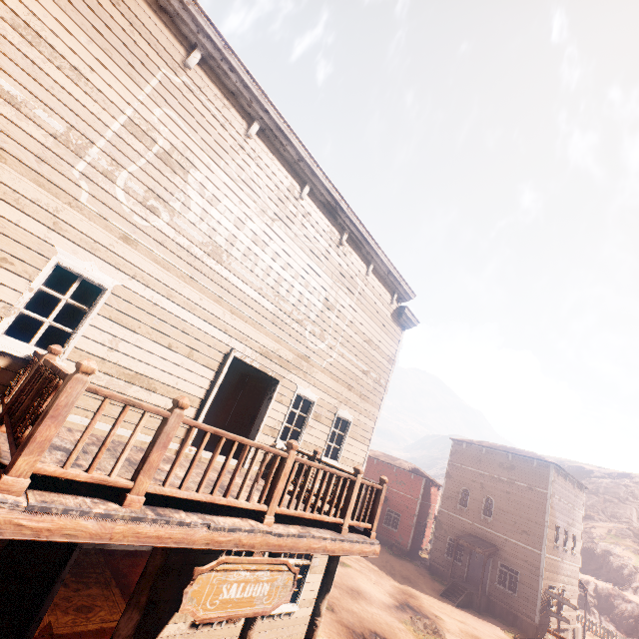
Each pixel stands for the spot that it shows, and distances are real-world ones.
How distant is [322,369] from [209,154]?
634cm

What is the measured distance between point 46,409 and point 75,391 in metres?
0.25

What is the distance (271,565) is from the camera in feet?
13.9

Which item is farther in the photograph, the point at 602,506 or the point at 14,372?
the point at 602,506

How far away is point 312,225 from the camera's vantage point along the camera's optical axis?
9266 mm

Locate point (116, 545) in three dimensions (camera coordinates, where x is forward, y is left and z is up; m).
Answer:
(5.70, 3.62, -4.03)

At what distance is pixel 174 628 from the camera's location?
658 centimetres

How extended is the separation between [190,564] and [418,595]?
20514 millimetres

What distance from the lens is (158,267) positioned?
6250mm

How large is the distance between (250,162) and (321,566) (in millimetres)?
11715

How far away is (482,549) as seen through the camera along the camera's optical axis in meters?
22.8

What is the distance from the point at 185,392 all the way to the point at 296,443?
10.4 ft

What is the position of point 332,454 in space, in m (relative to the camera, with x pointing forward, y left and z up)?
(12.21, -0.52, -5.17)

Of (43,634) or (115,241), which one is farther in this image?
(43,634)

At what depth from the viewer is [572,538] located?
83.2 feet

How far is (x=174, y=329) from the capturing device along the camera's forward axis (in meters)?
6.49

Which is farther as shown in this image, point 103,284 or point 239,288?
point 239,288

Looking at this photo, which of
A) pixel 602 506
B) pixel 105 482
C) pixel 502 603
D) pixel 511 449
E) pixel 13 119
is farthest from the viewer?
pixel 602 506

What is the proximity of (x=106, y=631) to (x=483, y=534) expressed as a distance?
27.1 meters

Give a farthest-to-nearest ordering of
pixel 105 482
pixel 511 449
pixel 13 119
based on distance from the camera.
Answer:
1. pixel 511 449
2. pixel 13 119
3. pixel 105 482

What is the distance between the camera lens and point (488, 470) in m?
27.0

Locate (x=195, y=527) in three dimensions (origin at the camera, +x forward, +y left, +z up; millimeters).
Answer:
(3461, 1347, -2255)

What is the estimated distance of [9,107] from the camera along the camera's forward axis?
15.5ft
